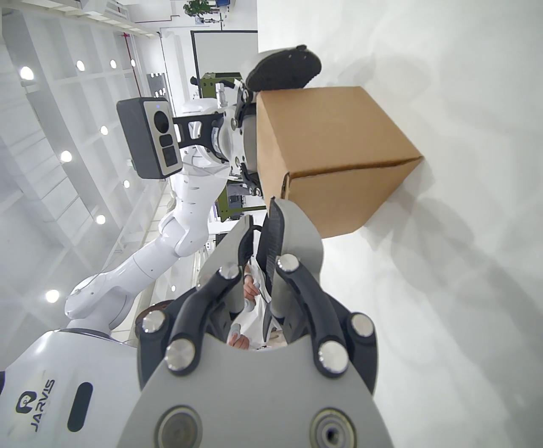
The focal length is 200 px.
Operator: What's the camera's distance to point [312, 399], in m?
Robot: Roughly 0.047 m from the viewpoint.
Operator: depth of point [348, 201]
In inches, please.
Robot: Estimated at 5.3 in.
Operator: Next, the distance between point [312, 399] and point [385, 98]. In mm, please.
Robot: approx 164 mm
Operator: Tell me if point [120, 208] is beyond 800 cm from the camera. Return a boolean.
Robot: False
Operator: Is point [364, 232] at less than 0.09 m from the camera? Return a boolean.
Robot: False
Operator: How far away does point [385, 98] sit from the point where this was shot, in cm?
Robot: It's about 13.2 cm away.
